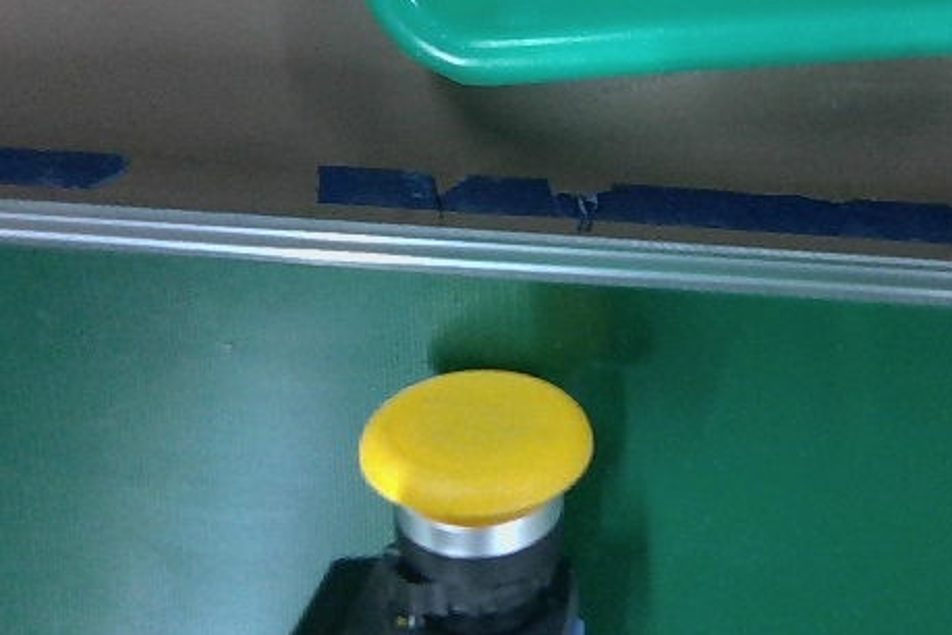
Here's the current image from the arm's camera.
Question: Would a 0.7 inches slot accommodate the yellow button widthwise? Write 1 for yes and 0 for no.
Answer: 0

